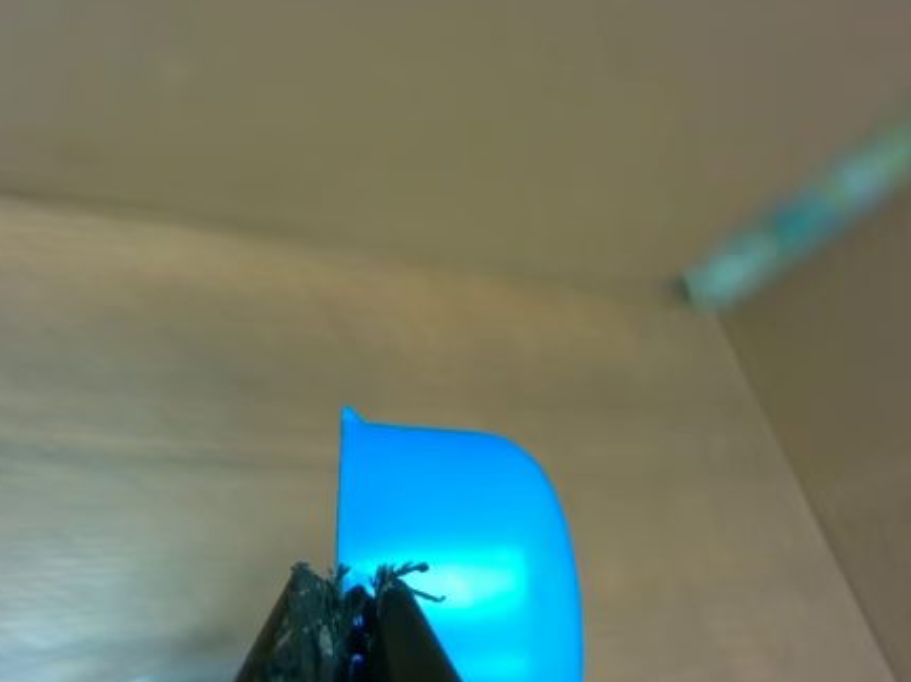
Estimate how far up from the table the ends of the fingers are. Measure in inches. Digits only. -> 10.2
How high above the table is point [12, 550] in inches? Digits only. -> 0.0
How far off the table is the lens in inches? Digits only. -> 13.7
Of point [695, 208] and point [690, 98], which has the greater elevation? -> point [690, 98]
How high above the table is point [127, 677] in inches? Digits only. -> 0.0
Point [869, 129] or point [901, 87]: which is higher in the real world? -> point [901, 87]
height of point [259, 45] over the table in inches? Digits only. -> 5.3
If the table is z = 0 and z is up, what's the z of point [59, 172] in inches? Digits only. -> 0.9
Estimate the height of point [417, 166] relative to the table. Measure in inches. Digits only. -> 3.2
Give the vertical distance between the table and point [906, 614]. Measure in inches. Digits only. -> 1.0
